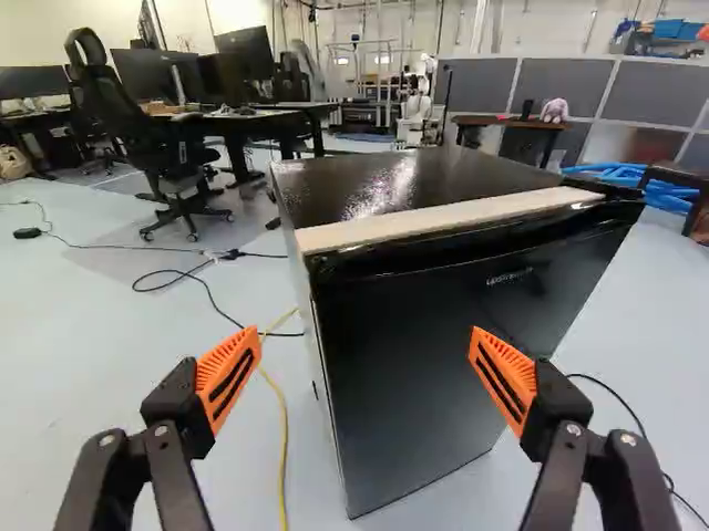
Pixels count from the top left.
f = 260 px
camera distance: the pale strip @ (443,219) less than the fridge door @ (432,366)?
yes
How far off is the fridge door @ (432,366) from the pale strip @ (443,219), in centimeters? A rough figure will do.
About 21 centimeters apart.
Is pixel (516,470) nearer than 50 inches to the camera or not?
yes
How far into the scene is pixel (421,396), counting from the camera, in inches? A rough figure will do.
Roughly 16 inches from the viewpoint.
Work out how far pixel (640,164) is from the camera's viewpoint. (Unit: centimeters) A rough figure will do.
253 centimeters, roughly.
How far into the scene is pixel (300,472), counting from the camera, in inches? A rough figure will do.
Estimated at 30 inches.
